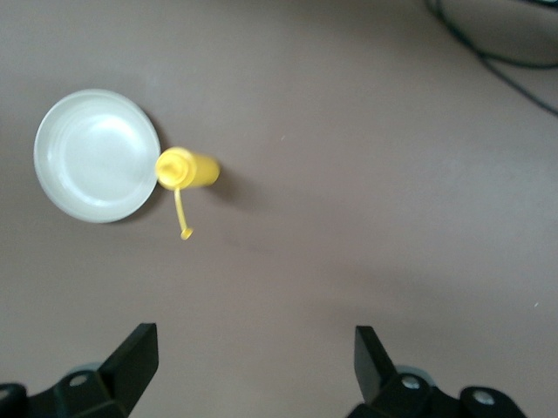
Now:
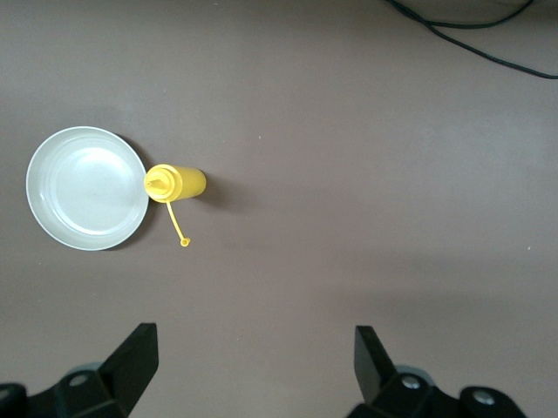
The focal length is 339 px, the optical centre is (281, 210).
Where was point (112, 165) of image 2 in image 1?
[127, 137]
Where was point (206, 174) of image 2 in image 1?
[220, 165]
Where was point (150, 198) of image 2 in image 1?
[159, 181]
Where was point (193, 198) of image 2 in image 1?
[203, 188]
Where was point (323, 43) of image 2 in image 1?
[368, 54]
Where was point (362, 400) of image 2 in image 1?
on the gripper
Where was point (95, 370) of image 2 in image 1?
on the gripper
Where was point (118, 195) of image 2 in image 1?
[126, 169]
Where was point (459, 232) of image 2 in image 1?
[468, 275]
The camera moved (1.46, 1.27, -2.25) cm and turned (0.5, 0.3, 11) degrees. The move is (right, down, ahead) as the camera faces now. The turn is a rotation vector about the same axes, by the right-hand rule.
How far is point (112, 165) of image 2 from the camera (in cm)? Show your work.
Same point in image 1: (127, 137)
Lens distortion: small
With the camera's turn undone = (127, 137) rotated by (-0.5, -0.3, -11) degrees = (114, 171)
Disparity in y = 171 - 165 = 6 px, too small to triangulate
Depth ≈ 54.7 cm
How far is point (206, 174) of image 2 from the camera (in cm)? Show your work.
Same point in image 1: (220, 165)
Lens distortion: small
With the camera's turn undone = (220, 165) rotated by (-0.5, -0.3, -11) degrees = (211, 181)
Disparity in y = 181 - 174 = 7 px, too small to triangulate
Depth ≈ 55.2 cm
